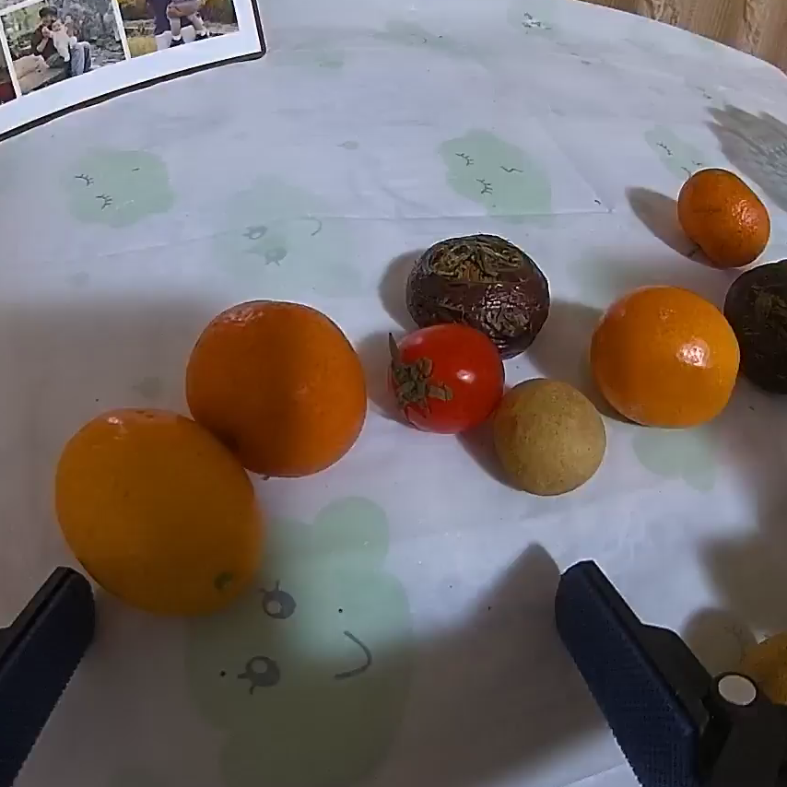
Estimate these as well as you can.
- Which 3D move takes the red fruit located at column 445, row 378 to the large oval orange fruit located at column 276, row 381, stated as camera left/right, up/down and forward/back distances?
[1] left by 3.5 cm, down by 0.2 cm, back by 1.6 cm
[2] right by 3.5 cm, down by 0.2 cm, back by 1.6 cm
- [1]
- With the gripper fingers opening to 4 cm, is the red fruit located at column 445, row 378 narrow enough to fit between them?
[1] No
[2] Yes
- [2]
